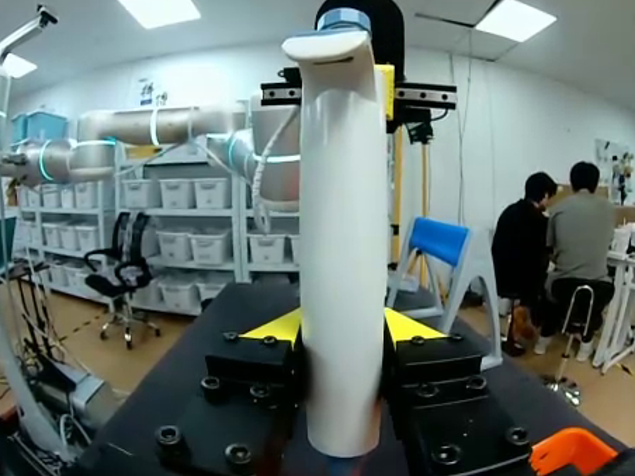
Prompt: Could you estimate how far the point at <562, 385> is from the camera (m)?
Response: about 1.05 metres

Prompt: What's the straight distance from the point at <578, 148> over to the point at <505, 402> (m)?
Response: about 4.07 metres

Prompt: distance camera the point at <441, 9>
(in m)
Response: about 1.73 metres

Prompt: Which is at less depth: the point at <575, 97> or the point at <505, 402>?
Response: the point at <505, 402>

